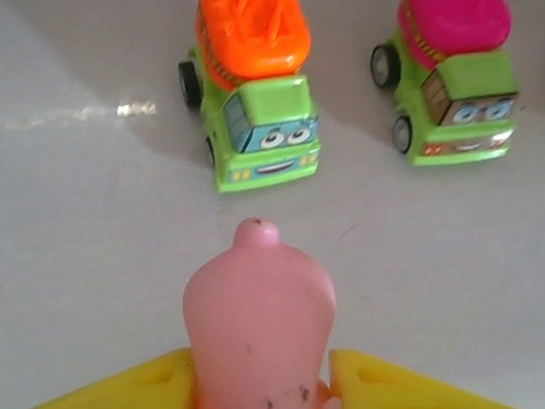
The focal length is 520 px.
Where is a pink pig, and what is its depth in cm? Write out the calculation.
Pixel: (261, 303)
Opposite edges: (194, 361), (321, 359)
Size in pixels = √((321 − 194)² + (361 − 359)²) = 127 px
Physical size ≈ 1.9 cm
Depth = focal length × physical size ÷ size in pixels = 520 × 1.9 ÷ 127 = 7.8 cm
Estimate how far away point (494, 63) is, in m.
0.13
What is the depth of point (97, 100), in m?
0.15
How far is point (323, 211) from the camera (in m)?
0.15
